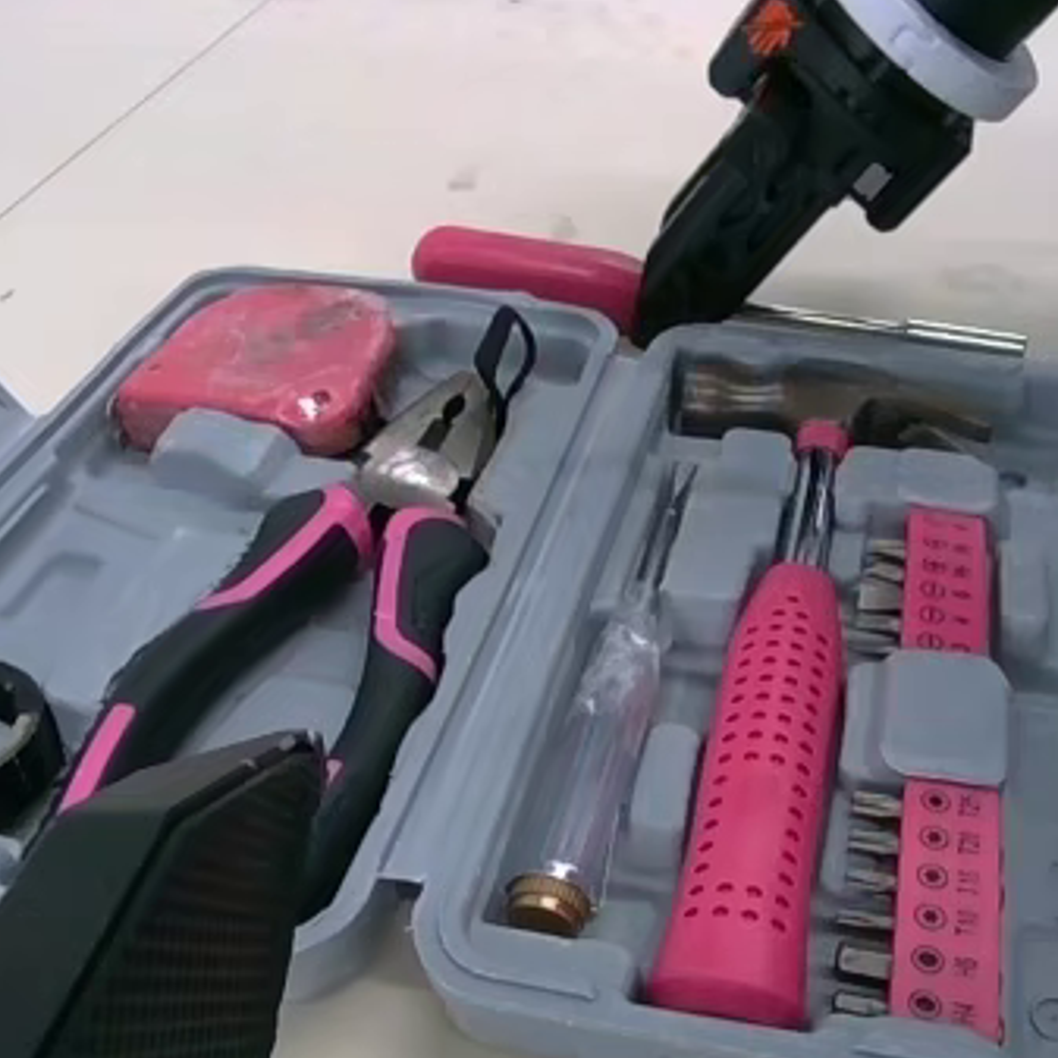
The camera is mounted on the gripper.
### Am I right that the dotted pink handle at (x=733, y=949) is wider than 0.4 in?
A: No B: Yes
B

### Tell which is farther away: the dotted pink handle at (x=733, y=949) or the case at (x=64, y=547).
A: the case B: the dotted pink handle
A

